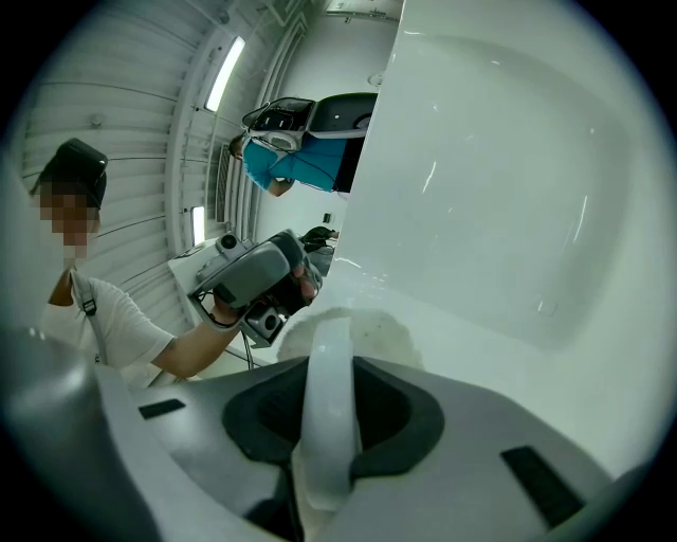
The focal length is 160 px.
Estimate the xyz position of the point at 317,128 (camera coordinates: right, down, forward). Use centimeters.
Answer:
(-10.1, -74.5, 63.1)

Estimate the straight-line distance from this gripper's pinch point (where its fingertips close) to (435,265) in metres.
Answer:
0.263

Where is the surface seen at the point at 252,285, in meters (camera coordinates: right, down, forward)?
(-0.062, 0.006, 0.108)

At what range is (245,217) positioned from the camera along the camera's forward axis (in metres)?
2.549

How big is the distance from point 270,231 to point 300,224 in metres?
0.662

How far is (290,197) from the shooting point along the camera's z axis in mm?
2583

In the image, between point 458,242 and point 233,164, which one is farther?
point 233,164

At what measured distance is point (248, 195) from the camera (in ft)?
7.756

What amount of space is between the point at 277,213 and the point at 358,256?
2896 mm

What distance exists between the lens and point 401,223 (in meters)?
0.287

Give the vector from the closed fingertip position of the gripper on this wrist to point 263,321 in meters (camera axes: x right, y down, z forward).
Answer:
(-0.079, -0.002, 0.067)

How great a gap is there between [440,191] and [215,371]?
3571 millimetres

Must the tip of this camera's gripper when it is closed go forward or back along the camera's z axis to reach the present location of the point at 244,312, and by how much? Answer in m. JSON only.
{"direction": "forward", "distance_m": 0.065}

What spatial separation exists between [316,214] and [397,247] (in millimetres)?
2608

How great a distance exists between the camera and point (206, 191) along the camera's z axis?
5.681 feet

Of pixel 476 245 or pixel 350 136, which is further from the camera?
pixel 350 136

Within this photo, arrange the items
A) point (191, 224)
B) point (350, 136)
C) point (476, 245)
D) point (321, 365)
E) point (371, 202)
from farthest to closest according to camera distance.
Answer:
1. point (191, 224)
2. point (350, 136)
3. point (371, 202)
4. point (476, 245)
5. point (321, 365)

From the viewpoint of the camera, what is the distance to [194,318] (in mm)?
2080

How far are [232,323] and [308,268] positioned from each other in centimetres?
11.2

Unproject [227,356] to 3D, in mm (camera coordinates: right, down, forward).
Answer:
(-2031, 1456, 2447)

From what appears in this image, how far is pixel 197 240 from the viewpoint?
1.751m

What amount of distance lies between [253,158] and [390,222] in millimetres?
1016

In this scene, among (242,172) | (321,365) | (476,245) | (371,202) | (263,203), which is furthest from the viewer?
(263,203)

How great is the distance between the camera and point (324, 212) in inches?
102.98

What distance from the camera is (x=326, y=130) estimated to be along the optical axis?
63.1 cm

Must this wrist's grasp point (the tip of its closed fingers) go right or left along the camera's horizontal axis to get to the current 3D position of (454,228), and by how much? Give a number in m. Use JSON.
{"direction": "right", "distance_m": 0.213}

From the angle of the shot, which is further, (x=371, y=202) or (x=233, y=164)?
(x=233, y=164)
